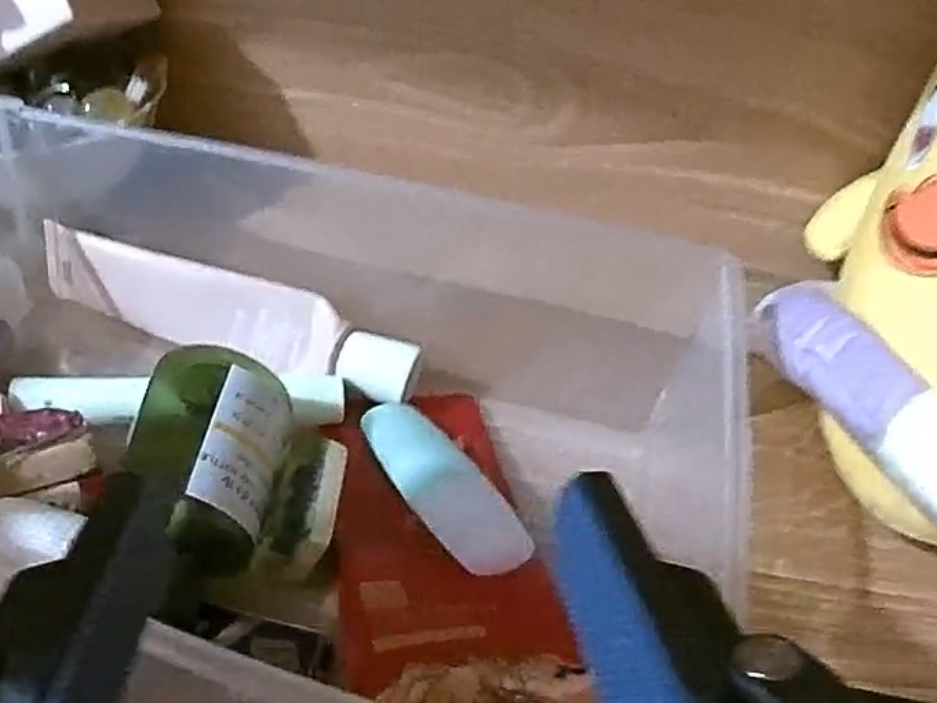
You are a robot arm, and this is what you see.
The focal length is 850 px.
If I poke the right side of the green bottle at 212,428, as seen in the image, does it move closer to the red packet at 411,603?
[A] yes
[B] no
B
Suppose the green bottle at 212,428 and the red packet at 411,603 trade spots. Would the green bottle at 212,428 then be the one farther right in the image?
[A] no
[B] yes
B
